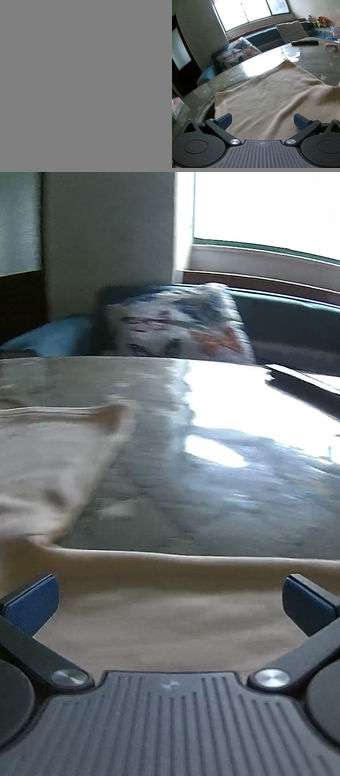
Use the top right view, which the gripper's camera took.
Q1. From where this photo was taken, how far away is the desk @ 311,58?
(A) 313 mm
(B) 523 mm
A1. (A) 313 mm

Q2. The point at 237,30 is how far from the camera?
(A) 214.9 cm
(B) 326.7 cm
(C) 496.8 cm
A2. (A) 214.9 cm

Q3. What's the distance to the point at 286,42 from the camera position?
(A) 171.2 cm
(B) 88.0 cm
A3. (A) 171.2 cm

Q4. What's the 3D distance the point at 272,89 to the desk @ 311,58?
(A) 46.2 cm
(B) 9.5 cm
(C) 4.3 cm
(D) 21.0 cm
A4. (D) 21.0 cm

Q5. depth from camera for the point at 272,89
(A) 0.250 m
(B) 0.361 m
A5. (A) 0.250 m

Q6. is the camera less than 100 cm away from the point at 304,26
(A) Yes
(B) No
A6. (B) No

